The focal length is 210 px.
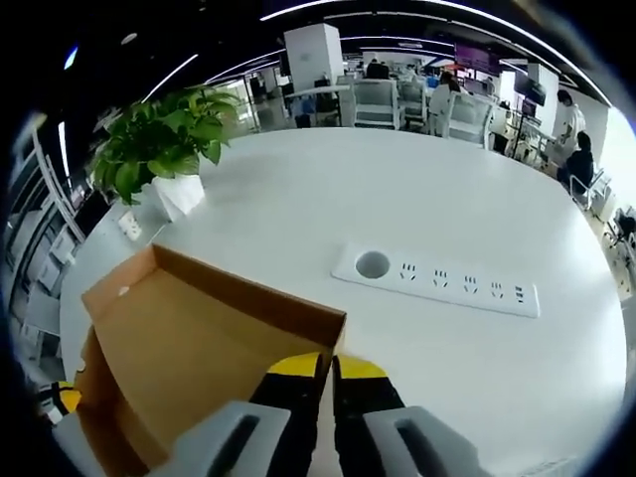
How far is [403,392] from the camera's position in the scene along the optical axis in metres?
0.157

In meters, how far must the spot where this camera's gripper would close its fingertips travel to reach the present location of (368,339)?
0.081

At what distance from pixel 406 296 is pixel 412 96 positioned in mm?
2682

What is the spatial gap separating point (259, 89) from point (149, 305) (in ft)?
20.059

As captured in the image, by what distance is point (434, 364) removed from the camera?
0.168 metres

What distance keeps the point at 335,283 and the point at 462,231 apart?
21.2 centimetres

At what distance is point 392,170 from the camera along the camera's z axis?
0.406 m

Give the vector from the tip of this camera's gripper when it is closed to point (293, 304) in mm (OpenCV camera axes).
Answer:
(-37, -20, 27)

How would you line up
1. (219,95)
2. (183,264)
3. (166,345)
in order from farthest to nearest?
(219,95), (183,264), (166,345)

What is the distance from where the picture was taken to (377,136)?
0.566 metres

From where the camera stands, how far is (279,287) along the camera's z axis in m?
0.252

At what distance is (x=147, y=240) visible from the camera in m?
0.379

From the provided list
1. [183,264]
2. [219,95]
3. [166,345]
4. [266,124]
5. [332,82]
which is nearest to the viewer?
[166,345]

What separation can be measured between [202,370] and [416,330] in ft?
0.691

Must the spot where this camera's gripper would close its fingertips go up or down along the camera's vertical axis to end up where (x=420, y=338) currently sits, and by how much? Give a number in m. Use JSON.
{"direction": "down", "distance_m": 0.027}

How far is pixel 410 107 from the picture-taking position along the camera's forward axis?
6.252ft

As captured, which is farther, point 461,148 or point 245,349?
point 461,148

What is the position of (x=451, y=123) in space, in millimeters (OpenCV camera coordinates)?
(1112, -1206, 1361)

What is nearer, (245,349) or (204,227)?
(245,349)

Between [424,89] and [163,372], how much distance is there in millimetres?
2921

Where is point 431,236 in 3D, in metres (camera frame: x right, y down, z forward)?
(0.149, -0.031, 0.274)

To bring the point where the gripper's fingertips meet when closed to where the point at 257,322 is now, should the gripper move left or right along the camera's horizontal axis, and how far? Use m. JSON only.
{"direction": "left", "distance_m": 0.076}

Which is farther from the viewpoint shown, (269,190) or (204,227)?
(269,190)

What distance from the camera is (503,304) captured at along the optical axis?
18.9cm

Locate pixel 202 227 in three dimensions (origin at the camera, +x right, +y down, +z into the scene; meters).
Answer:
(-0.252, -0.062, 0.365)

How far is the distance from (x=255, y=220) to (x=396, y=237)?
23.3cm

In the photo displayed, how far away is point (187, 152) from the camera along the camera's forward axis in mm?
312
